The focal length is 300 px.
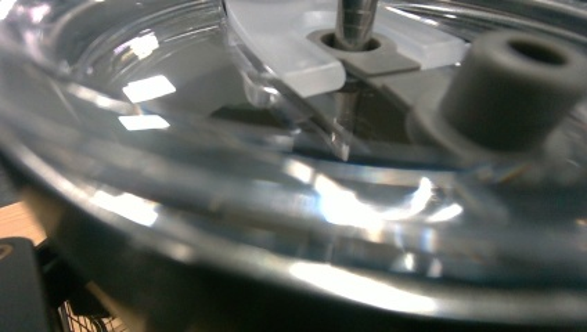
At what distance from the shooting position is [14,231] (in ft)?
1.081
